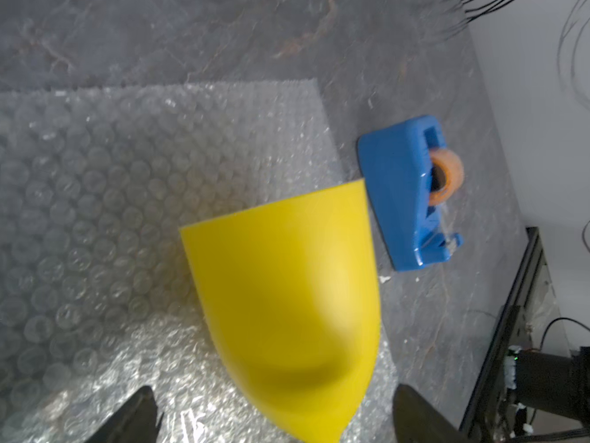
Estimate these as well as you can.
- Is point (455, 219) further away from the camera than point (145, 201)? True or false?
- True.
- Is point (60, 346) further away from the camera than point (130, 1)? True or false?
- False.
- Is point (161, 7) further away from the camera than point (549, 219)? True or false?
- False.
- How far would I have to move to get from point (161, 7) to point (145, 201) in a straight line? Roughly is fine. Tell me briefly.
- The distance separating point (161, 7) and point (145, 201) is roughly 0.10 m.
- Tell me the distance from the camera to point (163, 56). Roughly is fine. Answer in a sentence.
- The distance from the camera to point (163, 56) comes out to 0.15 m.
